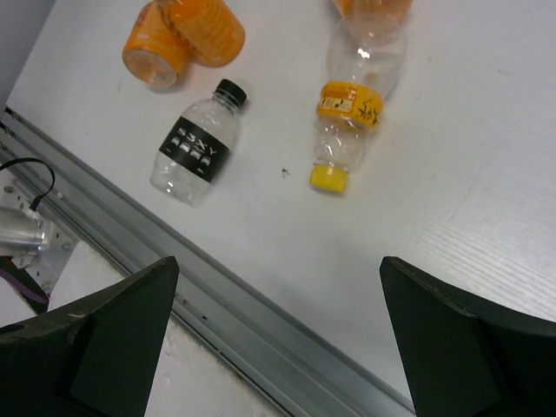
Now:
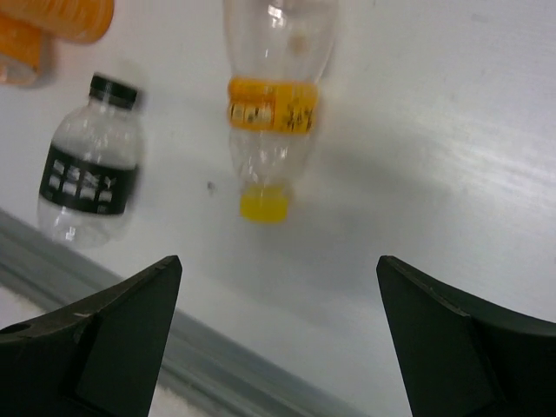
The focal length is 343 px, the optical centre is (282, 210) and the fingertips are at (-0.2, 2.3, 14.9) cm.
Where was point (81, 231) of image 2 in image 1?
[178, 185]
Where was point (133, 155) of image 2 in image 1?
[231, 141]
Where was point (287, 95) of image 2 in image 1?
[365, 94]
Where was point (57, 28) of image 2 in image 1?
[205, 50]
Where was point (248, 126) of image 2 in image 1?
[333, 111]
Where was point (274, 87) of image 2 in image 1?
[357, 88]
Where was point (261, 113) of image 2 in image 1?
[345, 103]
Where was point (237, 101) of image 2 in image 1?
[328, 96]
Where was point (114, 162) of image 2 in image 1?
[220, 138]
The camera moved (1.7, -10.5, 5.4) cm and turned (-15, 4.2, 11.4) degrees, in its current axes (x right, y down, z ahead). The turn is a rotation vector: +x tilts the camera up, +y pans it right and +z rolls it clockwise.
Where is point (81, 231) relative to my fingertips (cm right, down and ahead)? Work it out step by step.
In image 1: (178, 185)
Lens distortion: small
Corrected for the turn = (178, 185) rotated by (15, -4.2, -11.4) degrees = (132, 115)
Disparity in y = 115 − 231 = -116 px
Pixels from centre = 115 − 210 = -95 px
Depth = (focal length × move down − pixels from centre × move ahead) / disparity = (343 × (-10.5) − (-95) × 5.4) / (-116) = (-3601.5 − (-513)) / (-116) = -3088.5 / (-116) = 26.6 cm
Right of the camera ≈ -15.8 cm
Down from the camera ≈ 1.6 cm
From the fingertips = (right, down, depth) − fingertips = (-15.8, 1.6, 26.6) − (-0.2, 2.3, 14.9) = (-15.6, -0.7, 11.7) cm
Between the fingers? no
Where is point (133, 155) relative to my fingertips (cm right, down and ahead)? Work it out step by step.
In image 1: (231, 141)
Lens distortion: small
Corrected for the turn = (231, 141) rotated by (15, -4.2, -11.4) degrees = (176, 54)
Disparity in y = 54 − 155 = -101 px
Pixels from centre = 54 − 210 = -156 px
Depth = (focal length × move down − pixels from centre × move ahead) / disparity = (343 × (-10.5) − (-156) × 5.4) / (-101) = (-3601.5 − (-842.4)) / (-101) = -2759.1 / (-101) = 27.3 cm
Right of the camera = (x − centre x) × depth / focal length = (133 − 282) × 27.3 / 343 = -11.9 cm
Down from the camera = (y − centre y) × depth / focal length = (155 − 210) × 27.3 / 343 = -4.4 cm
From the fingertips = (right, down, depth) − fingertips = (-11.9, -4.4, 27.3) − (-0.2, 2.3, 14.9) = (-11.7, -6.7, 12.4) cm
Between the fingers? no
